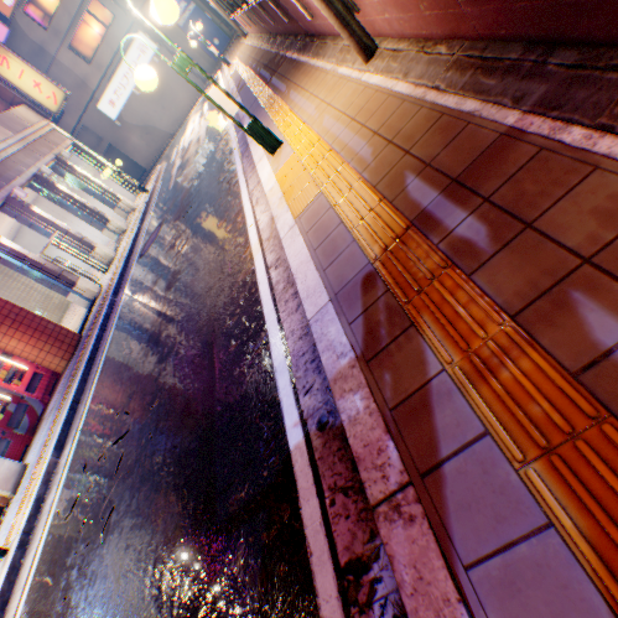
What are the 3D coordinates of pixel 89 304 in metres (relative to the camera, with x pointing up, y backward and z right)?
(0.17, -13.79, -8.01)

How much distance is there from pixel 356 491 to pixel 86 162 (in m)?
24.9

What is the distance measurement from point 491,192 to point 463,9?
149 centimetres

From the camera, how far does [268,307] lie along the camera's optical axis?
389 cm

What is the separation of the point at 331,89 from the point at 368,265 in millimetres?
3570

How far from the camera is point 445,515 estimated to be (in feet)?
4.93

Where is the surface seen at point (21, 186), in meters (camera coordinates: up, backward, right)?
(4.87, -14.93, -11.47)

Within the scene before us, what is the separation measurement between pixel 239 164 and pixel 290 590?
7.58 metres

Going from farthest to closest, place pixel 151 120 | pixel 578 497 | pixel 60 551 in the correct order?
pixel 151 120, pixel 60 551, pixel 578 497

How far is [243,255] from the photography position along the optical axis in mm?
5171

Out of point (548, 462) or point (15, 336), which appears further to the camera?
point (15, 336)

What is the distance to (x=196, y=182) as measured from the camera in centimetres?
1112

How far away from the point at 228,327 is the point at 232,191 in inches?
154

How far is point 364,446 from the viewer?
6.31 feet

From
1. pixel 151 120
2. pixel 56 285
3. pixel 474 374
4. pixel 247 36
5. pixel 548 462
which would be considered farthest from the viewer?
pixel 151 120

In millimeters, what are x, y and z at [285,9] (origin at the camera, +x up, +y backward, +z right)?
(5554, -7445, -472)

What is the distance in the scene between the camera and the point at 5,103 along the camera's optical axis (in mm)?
19227

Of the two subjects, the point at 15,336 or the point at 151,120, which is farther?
the point at 151,120

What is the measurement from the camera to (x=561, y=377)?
147 cm

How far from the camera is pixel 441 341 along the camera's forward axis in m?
1.92

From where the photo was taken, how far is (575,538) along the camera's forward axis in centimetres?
121

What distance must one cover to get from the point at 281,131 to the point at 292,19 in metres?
3.37

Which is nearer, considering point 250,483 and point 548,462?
point 548,462
